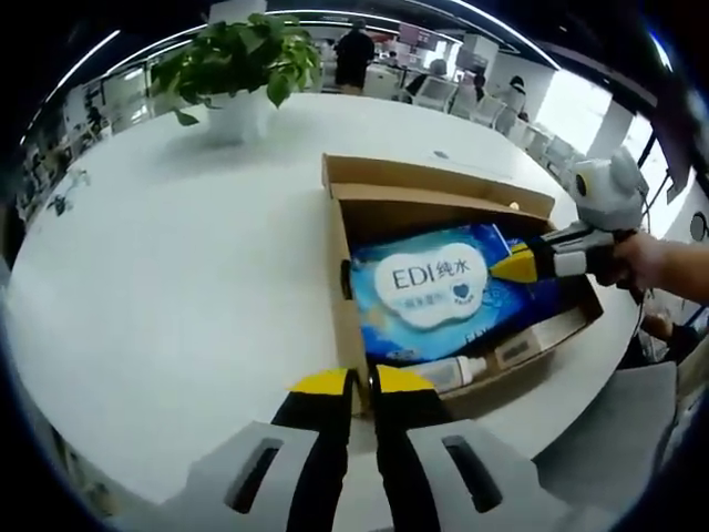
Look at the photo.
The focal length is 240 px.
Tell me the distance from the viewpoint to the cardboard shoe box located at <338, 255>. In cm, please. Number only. 16.0
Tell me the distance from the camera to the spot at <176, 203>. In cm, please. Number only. 27.6
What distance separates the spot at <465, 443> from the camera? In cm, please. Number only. 4.6
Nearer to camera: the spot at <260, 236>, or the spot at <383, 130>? spot at <260, 236>
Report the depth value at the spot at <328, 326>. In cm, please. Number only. 21.0
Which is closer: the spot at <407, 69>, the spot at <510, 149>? spot at <510, 149>
